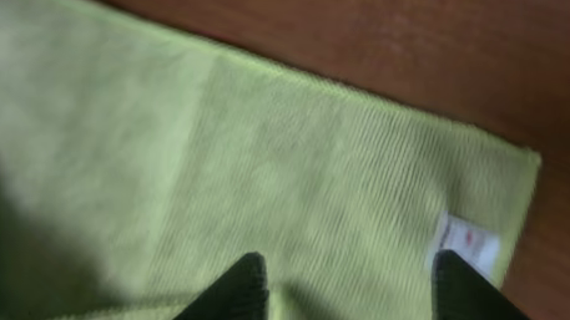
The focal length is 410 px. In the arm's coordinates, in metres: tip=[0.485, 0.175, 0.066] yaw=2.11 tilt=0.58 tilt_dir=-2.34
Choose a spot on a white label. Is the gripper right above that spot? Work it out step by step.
White label: at (460, 237)
Where the gripper would land: (375, 242)
Gap right in the image: about 0.034 m
Gap up in the image: about 0.002 m
Image right, in the arm's axes = (cos(yaw), sin(yaw)) = (cos(2.11), sin(2.11)) = (-0.513, 0.858)
Image up, in the arm's axes = (-sin(yaw), cos(yaw)) = (-0.858, -0.513)
Move = gap right * image right + gap up * image up = 0.034 * (-0.513, 0.858) + 0.002 * (-0.858, -0.513) = (-0.019, 0.028) m
Target = tip + move = (0.485, 0.175) + (-0.019, 0.028) = (0.466, 0.203) m
Length of the move = sqrt((-0.019)^2 + 0.028^2) = 0.034 m
Lined up (within 0.02 m)? 0.034 >= 0.02, so no
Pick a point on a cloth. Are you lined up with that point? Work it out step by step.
Cloth: at (157, 155)
Where the gripper would land: (375, 242)
Gap right in the image: about -0.101 m
Gap up in the image: about 0.036 m
Image right, in the arm's axes = (cos(yaw), sin(yaw)) = (cos(2.11), sin(2.11)) = (-0.513, 0.858)
Image up, in the arm's axes = (-sin(yaw), cos(yaw)) = (-0.858, -0.513)
Move = gap right * image right + gap up * image up = -0.101 * (-0.513, 0.858) + 0.036 * (-0.858, -0.513) = (0.021, -0.105) m
Target = tip + move = (0.485, 0.175) + (0.021, -0.105) = (0.506, 0.070) m
Length of the move = sqrt(0.021^2 + (-0.105)^2) = 0.107 m
Lined up (within 0.02 m)? 0.107 >= 0.02, so no
